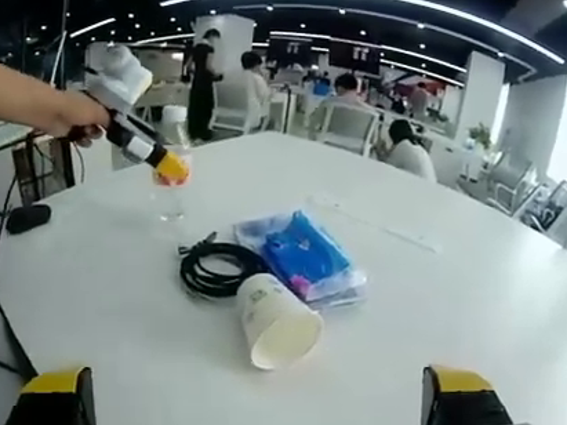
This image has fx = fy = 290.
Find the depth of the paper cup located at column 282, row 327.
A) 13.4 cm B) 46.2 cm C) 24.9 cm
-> C
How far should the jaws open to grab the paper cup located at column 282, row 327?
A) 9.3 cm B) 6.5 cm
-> B
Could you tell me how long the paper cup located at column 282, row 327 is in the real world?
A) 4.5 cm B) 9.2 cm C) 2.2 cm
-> B
